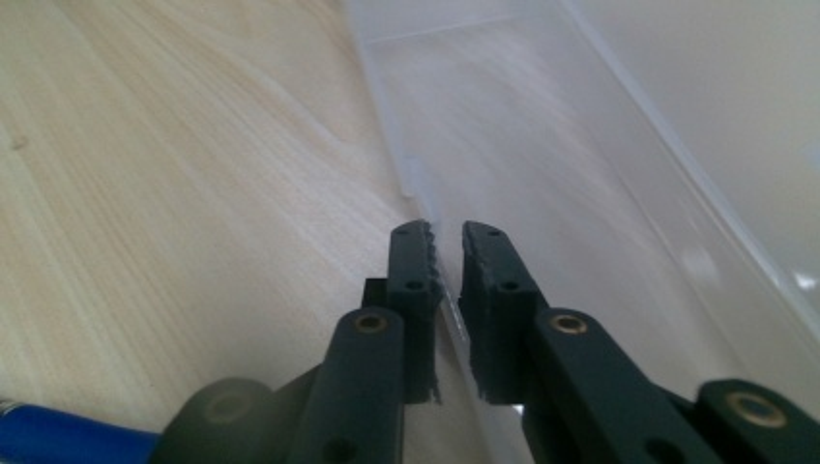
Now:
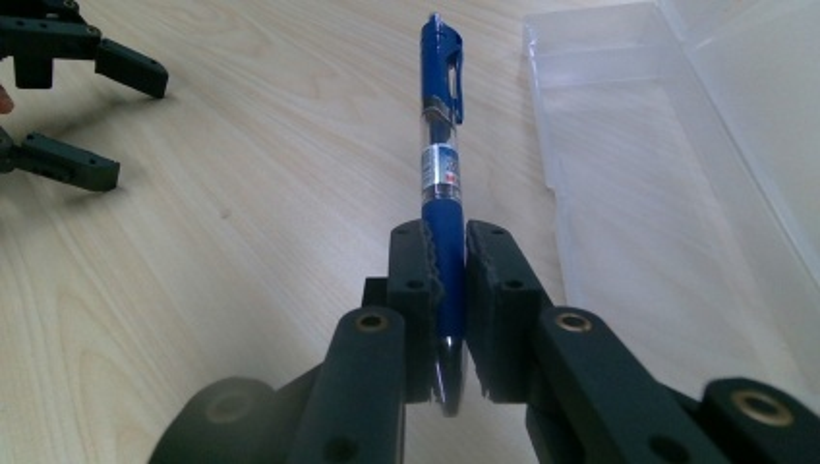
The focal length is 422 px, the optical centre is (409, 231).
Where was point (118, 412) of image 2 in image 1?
out of view
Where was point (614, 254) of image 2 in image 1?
[556, 260]
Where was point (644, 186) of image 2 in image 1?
[610, 168]
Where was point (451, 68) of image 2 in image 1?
out of view
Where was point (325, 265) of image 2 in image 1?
[148, 236]
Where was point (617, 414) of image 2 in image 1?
on the gripper
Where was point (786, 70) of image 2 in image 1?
[802, 36]
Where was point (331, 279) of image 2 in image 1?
[152, 258]
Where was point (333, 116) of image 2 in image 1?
[212, 23]
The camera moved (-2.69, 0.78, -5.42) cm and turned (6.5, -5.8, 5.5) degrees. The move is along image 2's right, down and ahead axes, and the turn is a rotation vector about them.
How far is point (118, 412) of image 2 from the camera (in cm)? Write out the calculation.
In image 1: out of view, so can't triangulate
Depth by eye ≈ 15.8 cm
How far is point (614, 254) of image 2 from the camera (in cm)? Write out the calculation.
In image 1: (556, 260)
Lens distortion: small
Corrected for the turn = (556, 260) rotated by (-6.5, 5.8, -5.5) degrees = (613, 294)
Disparity in y = 294 - 254 = 40 px
Pixels from centre = 294 - 231 = 63 px
Depth = (focal length × move down - pixels from centre × move ahead) / disparity = (422 × 0.78 - 63 × (-5.42)) / 40 = (329.16 - (-341.46)) / 40 = 670.62 / 40 = 16.8 cm
